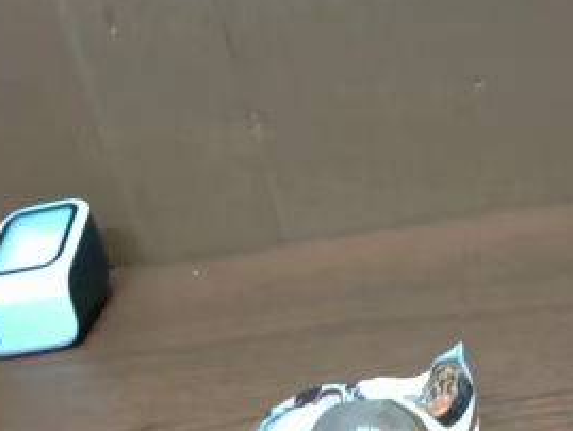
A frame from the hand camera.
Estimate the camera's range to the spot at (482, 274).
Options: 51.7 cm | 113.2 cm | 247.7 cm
51.7 cm

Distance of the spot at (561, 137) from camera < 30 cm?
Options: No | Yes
No

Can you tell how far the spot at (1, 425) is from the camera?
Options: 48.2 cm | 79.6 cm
48.2 cm

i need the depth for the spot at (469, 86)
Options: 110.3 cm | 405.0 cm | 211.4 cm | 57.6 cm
57.6 cm

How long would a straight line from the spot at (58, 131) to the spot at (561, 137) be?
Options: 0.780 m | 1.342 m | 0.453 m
0.453 m

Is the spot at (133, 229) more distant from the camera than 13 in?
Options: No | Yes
Yes

